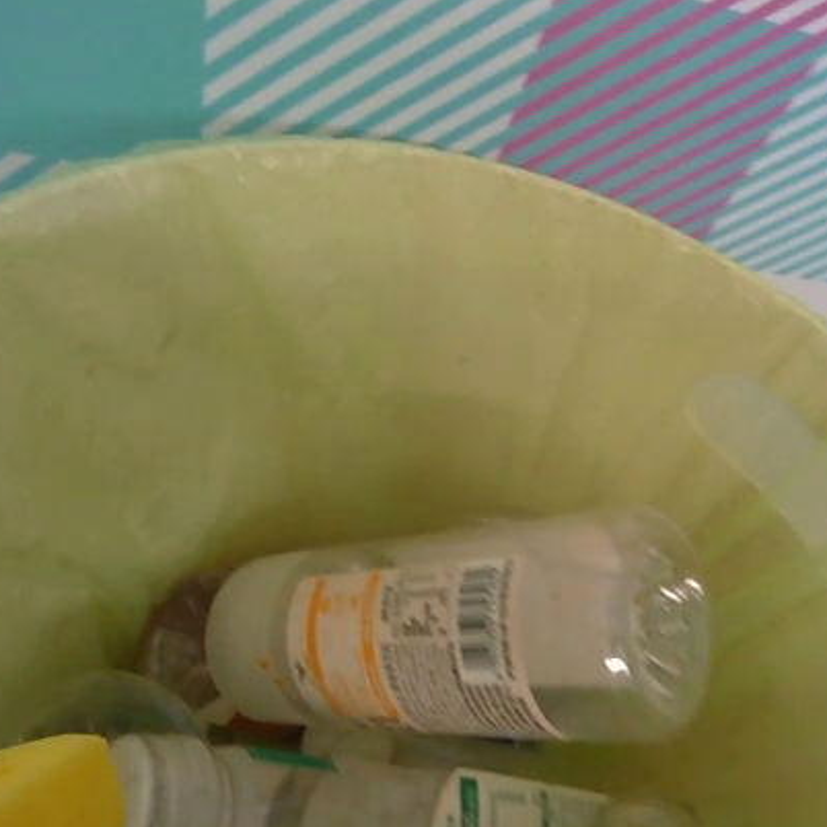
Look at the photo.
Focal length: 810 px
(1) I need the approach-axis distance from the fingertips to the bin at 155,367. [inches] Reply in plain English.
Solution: Close to 5.2 inches.
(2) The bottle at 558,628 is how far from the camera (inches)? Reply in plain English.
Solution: The camera is 7.6 inches from the bottle at 558,628.
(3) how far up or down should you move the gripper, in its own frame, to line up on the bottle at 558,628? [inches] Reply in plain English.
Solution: The gripper's vertical error to the bottle at 558,628, expressed in its own frame, is 1.8 inches down.
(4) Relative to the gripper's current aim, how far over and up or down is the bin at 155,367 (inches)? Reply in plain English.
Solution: Needs 3.7 inches to the left and 0.2 inches up to point at the bin at 155,367.
